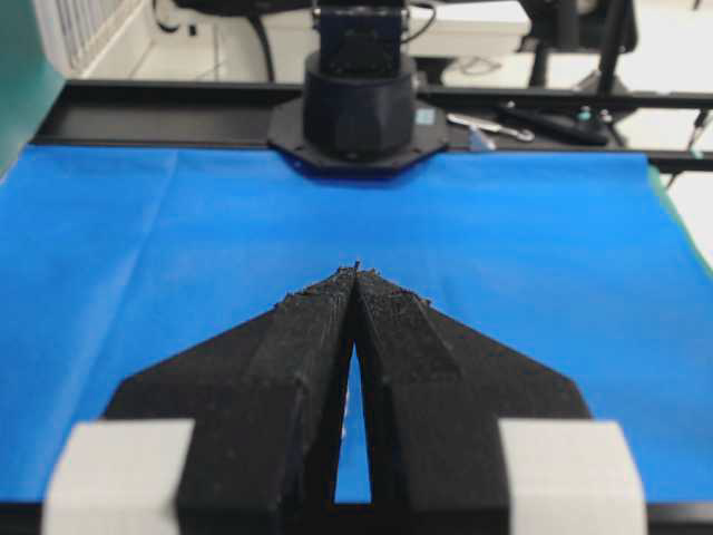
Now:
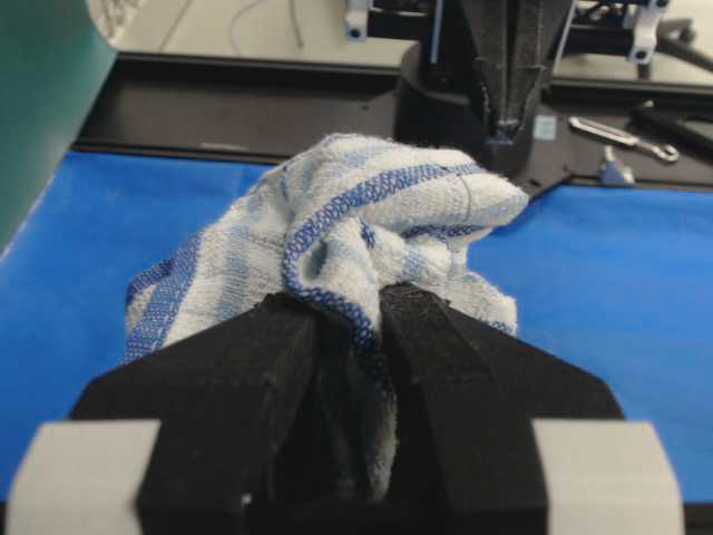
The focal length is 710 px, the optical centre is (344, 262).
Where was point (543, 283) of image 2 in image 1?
[424, 214]
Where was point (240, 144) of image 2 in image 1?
[175, 138]
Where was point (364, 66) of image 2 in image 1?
[279, 84]
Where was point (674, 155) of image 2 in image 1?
[530, 136]
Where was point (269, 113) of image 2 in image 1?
[199, 118]
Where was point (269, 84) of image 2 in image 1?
[198, 100]
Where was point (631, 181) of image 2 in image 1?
[493, 148]
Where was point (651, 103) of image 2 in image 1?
[512, 104]
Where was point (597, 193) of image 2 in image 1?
[468, 157]
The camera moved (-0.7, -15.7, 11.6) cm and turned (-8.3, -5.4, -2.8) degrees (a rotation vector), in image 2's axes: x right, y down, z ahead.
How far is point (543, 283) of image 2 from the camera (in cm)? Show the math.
Match in image 1: (424, 214)
Lens distortion: small
With the camera's turn undone = (424, 214) rotated by (8.3, 5.4, 2.8) degrees = (500, 113)
Shift in y = 113 - 283 = -170 px
Pixels from centre = 113 - 262 = -149 px
Depth = (focal length × move down - pixels from centre × move ahead) / shift = (710 × (-15.7) - (-149) × 11.6) / (-170) = (-11147 - (-1728.4)) / (-170) = -9418.6 / (-170) = 55.4 cm
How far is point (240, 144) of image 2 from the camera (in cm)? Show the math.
Match in image 1: (175, 138)
Lens distortion: small
With the camera's turn undone = (175, 138) rotated by (8.3, 5.4, 2.8) degrees = (248, 25)
Shift in y = 25 - 144 = -119 px
Pixels from centre = 25 - 262 = -237 px
Depth = (focal length × move down - pixels from centre × move ahead) / shift = (710 × (-15.7) - (-237) × 11.6) / (-119) = (-11147 - (-2749.2)) / (-119) = -8397.8 / (-119) = 70.6 cm
